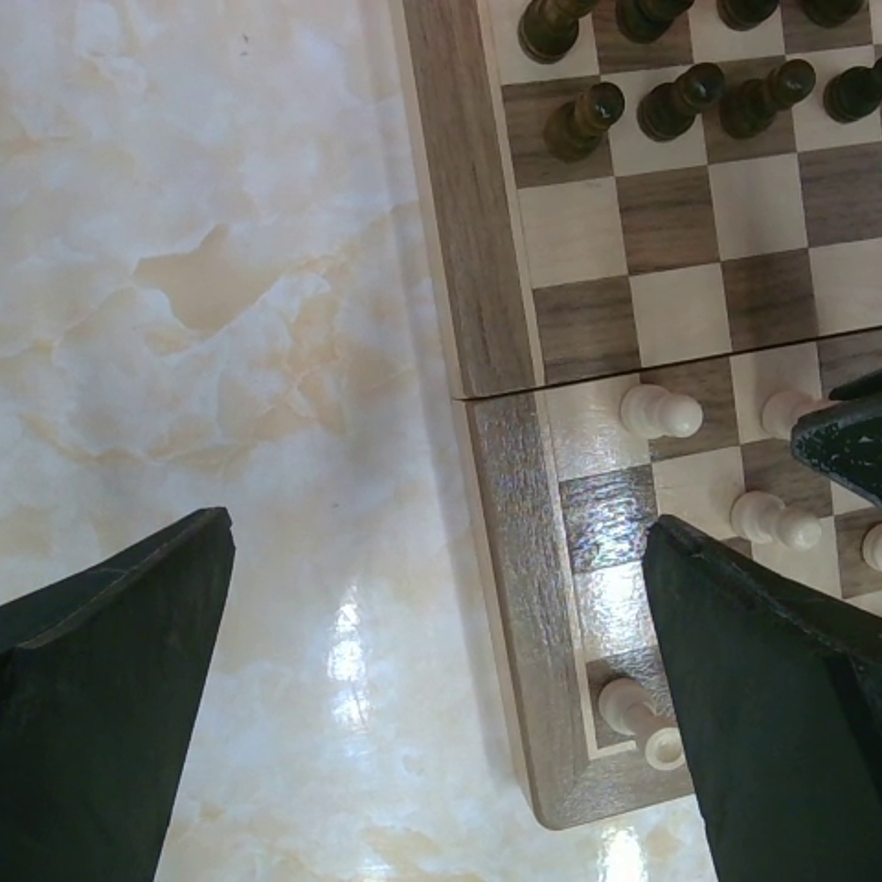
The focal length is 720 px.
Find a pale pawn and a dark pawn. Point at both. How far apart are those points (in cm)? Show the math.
Pale pawn: at (653, 412), depth: about 20.3 cm
Dark pawn: at (752, 105), depth: about 20.6 cm
Difference across the image: about 9.4 cm
Depth difference = 20.6 - 20.3 = 0.3 cm
Straight-line distance = sqrt(difference across the image^2 + depth difference^2) = sqrt(9.4^2 + 0.3^2) = 9.4 cm
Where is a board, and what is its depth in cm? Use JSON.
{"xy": [715, 267], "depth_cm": 22.1}
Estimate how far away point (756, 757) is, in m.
0.096
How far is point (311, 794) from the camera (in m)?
0.243
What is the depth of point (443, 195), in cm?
20.8
